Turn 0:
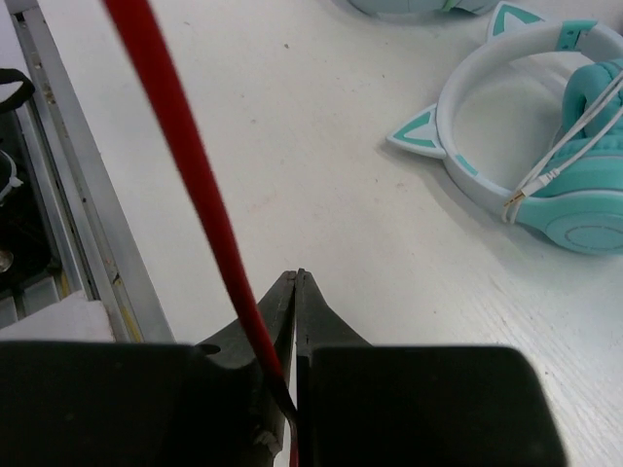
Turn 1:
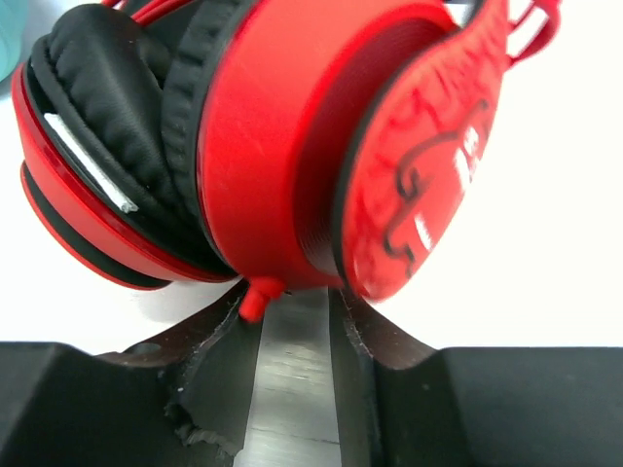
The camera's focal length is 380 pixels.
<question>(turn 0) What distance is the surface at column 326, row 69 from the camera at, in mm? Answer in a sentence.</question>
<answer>Relative to the camera, the surface at column 326, row 69 sits at a depth of 371 millimeters.</answer>
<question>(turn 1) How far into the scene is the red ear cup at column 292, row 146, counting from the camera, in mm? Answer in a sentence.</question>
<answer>The distance between the lens and the red ear cup at column 292, row 146 is 73 millimeters.</answer>
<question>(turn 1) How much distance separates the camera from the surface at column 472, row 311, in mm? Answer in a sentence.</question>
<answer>Looking through the camera, the surface at column 472, row 311 is about 154 millimeters away.</answer>
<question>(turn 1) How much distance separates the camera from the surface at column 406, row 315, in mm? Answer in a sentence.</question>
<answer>The surface at column 406, row 315 sits 153 millimeters from the camera.</answer>
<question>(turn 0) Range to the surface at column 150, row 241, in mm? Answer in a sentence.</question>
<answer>The camera depth at the surface at column 150, row 241 is 294 millimeters.</answer>
